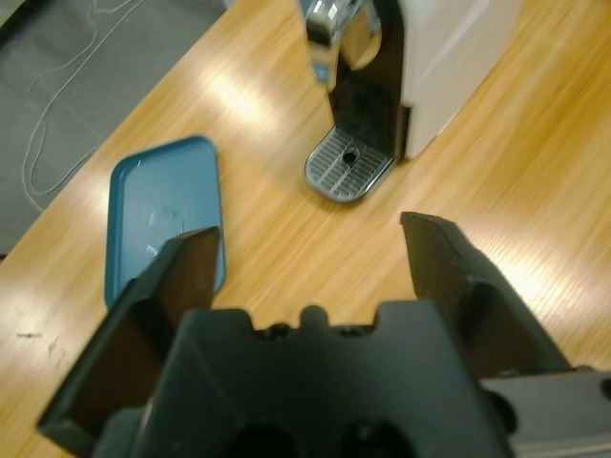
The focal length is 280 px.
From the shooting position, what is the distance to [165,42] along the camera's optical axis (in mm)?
1742

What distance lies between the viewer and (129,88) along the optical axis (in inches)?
67.17

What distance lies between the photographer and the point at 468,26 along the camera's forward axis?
206 mm

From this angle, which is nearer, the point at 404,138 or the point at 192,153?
the point at 404,138

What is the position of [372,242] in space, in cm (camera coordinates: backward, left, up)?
(-31.3, -6.8, 0.5)

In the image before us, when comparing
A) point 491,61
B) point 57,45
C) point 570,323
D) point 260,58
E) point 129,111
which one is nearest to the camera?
point 570,323

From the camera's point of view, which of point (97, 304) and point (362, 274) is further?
point (97, 304)

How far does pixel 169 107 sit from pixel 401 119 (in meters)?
0.376

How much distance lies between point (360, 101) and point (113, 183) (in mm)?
374

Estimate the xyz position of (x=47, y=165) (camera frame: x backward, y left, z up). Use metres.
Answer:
(-1.703, 1.619, 0.500)

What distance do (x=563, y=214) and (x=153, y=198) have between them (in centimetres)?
49.1

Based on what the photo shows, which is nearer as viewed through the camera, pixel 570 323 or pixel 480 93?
pixel 570 323

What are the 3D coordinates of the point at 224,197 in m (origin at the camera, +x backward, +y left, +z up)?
(-0.376, 0.115, 0.067)

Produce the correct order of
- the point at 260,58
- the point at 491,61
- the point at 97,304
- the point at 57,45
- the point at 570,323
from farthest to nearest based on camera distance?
1. the point at 57,45
2. the point at 260,58
3. the point at 97,304
4. the point at 491,61
5. the point at 570,323

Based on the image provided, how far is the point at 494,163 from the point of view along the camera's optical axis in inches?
12.01

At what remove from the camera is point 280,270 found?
13.01 inches

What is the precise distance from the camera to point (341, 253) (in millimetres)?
319

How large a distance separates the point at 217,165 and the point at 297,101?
14.1cm

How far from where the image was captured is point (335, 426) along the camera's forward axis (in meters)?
0.040

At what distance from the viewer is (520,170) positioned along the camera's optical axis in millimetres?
296

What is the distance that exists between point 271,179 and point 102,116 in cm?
192.6

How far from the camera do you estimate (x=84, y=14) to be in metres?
2.090

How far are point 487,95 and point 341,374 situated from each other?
397mm
